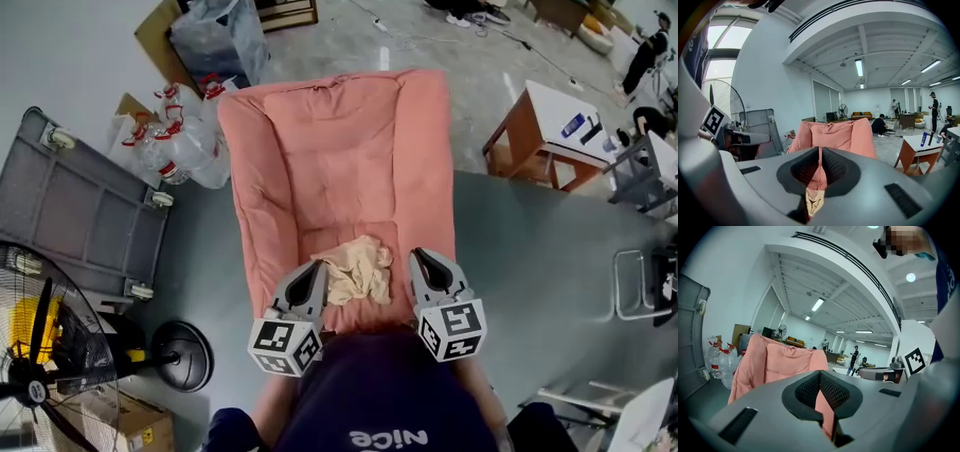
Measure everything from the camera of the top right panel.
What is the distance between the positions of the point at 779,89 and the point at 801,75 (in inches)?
38.55

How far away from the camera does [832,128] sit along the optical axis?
0.55m

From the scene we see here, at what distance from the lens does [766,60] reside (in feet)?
3.65

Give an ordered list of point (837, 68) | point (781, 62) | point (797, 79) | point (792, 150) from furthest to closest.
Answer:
1. point (837, 68)
2. point (797, 79)
3. point (781, 62)
4. point (792, 150)

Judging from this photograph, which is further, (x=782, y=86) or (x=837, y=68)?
(x=837, y=68)

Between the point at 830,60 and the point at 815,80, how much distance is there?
39.63 inches

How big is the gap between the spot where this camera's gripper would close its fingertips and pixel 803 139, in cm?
52.5

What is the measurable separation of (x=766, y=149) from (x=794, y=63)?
2.37m

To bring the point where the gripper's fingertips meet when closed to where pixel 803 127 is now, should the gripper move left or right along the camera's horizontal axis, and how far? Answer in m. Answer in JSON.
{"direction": "left", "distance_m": 0.160}

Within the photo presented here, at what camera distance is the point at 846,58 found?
1.82 m

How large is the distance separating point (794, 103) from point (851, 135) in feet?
5.74

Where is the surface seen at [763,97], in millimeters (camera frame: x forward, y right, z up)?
(1162, -1221, 340)

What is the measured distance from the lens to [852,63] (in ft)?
6.80

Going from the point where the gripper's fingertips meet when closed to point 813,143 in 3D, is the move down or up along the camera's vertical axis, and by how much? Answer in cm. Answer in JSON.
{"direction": "down", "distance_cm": 23.3}

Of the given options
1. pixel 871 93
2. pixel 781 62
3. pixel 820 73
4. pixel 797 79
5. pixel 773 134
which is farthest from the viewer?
pixel 871 93

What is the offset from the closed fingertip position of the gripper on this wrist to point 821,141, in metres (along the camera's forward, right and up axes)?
(0.448, 0.019, -0.197)

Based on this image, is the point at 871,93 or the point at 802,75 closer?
the point at 802,75

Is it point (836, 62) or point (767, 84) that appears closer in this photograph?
point (767, 84)

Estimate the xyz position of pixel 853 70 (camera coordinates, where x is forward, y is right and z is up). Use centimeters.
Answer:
(258.1, 154.4, 196.8)

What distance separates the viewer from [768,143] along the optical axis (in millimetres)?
1044

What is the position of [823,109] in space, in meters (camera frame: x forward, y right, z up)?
(3.367, 0.159, 0.174)

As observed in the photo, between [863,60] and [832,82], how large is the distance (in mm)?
2164

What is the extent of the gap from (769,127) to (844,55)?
2.81 m

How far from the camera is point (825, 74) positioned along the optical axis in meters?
3.04

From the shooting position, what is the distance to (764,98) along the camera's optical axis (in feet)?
3.87

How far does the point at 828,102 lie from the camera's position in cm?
388.9

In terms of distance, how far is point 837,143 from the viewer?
1.640 feet
